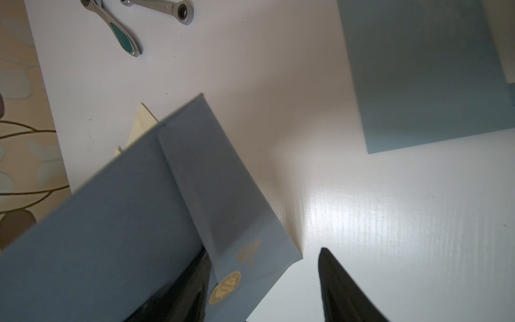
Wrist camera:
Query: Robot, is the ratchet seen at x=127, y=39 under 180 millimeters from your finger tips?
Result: no
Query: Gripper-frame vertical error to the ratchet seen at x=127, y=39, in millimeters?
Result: The up/down offset of the ratchet seen at x=127, y=39 from the tool axis, in the tool frame, is 116 millimeters up.
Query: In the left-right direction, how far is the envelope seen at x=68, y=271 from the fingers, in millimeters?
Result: About 63 millimeters to the left, I think.
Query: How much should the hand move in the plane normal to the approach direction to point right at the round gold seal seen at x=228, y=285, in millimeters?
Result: Move 22 millimeters to the left and 30 millimeters down.
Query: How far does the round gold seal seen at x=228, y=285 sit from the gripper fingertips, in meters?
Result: approx 0.038 meters
